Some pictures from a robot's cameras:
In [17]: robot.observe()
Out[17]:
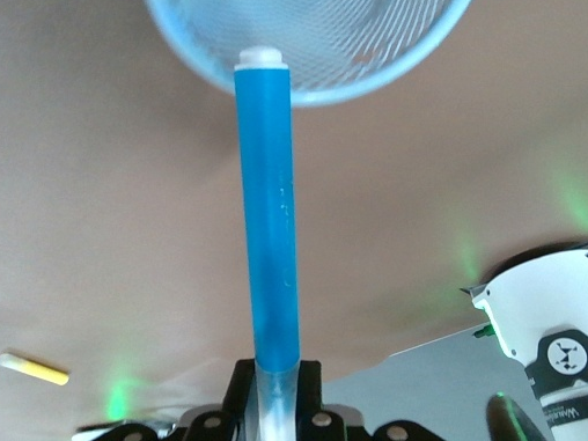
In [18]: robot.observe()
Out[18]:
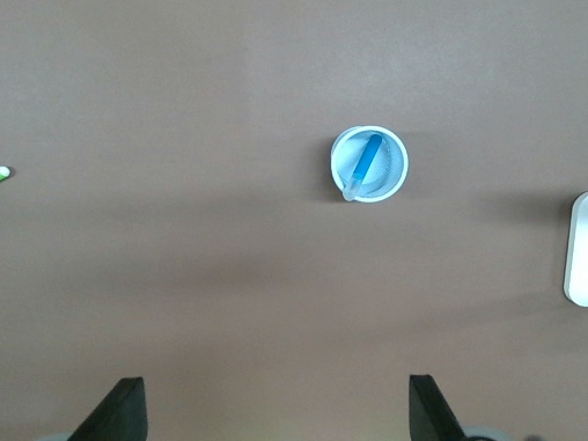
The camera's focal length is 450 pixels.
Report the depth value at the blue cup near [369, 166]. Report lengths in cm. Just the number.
55.8
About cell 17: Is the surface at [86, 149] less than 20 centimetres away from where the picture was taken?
Nope.
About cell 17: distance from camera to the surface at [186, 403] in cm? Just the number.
97.9
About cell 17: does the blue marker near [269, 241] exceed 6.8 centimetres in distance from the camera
Yep.
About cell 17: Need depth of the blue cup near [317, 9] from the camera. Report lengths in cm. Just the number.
15.9
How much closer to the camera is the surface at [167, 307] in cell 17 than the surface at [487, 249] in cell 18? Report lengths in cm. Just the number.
11.2
